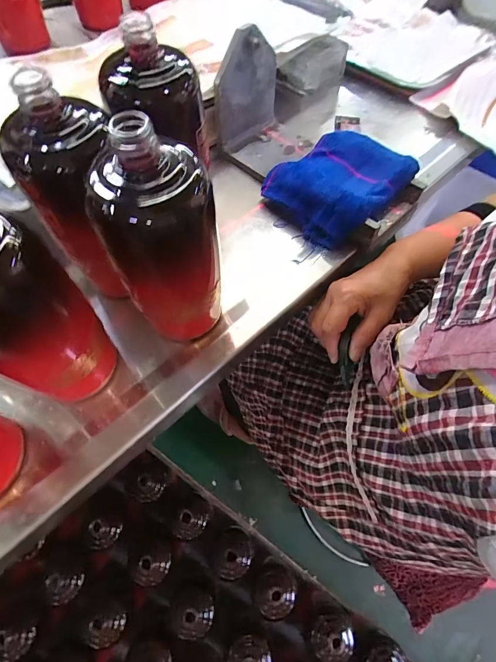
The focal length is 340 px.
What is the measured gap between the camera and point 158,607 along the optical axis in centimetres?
68.9

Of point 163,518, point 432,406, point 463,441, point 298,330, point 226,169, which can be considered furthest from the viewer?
point 163,518

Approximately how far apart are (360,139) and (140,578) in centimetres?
75.9

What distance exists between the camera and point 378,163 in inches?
16.00

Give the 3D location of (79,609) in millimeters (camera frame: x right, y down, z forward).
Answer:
(-316, 522, 644)

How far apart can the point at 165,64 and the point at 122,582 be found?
84.9 centimetres

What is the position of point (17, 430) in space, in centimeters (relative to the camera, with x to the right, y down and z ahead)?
(-19.8, 8.5, 29.5)

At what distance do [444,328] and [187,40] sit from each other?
83.7 cm

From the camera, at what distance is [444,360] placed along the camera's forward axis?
0.213 metres

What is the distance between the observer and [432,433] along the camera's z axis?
0.221m

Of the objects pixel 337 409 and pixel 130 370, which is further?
pixel 337 409

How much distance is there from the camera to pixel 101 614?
25.61 inches

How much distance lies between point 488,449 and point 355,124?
504 mm

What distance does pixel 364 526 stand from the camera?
1.289 ft

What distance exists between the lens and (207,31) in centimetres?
73.7

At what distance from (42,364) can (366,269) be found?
31.9cm

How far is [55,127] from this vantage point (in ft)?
0.766

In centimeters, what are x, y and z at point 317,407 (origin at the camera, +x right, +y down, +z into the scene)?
(9.5, 10.4, 47.1)

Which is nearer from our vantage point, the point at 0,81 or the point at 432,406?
the point at 432,406

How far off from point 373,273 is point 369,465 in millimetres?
202

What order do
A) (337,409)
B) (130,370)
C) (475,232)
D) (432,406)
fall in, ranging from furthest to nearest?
1. (337,409)
2. (130,370)
3. (475,232)
4. (432,406)

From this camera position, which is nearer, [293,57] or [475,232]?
[475,232]

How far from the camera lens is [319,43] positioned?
1.662 ft
